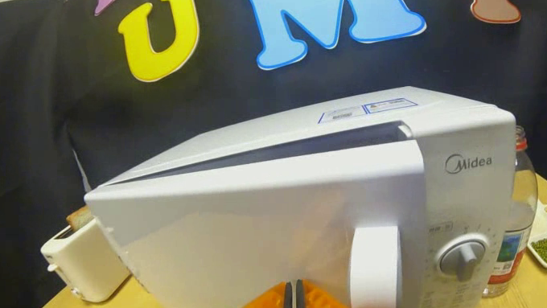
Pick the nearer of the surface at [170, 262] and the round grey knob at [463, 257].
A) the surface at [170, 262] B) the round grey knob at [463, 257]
B
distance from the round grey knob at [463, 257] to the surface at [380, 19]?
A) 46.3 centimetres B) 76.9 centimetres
A
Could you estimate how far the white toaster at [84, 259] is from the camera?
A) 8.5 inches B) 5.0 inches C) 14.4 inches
C
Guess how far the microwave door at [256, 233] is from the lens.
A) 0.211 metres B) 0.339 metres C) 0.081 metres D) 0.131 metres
D
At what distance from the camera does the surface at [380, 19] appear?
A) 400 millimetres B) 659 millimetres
A
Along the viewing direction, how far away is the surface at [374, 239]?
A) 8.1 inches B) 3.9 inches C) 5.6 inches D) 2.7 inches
B
